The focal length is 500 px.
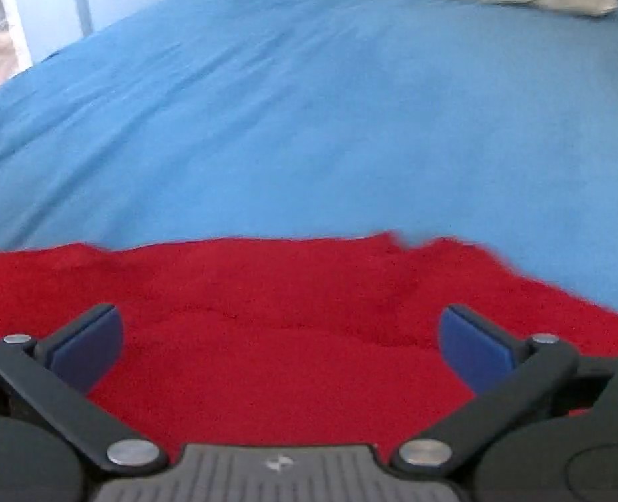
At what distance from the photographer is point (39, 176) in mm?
465

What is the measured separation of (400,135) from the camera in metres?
0.508

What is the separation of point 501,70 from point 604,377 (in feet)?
2.129

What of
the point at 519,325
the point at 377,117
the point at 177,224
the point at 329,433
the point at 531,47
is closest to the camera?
the point at 329,433

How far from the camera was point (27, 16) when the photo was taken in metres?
0.789

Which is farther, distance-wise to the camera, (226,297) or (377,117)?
(377,117)

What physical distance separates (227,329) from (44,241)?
20.0 cm

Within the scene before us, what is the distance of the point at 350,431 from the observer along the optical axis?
0.885 feet

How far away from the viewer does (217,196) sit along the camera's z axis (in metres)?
0.440

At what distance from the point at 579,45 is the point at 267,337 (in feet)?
2.438

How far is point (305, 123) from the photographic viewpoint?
0.529m

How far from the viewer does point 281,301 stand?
0.348 meters

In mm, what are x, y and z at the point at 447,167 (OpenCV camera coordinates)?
(135, -80, 466)

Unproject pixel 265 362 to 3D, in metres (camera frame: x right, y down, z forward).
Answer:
(-0.027, 0.071, 0.308)

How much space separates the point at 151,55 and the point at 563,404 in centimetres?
73.3

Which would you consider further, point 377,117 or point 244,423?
point 377,117

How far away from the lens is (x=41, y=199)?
17.17 inches
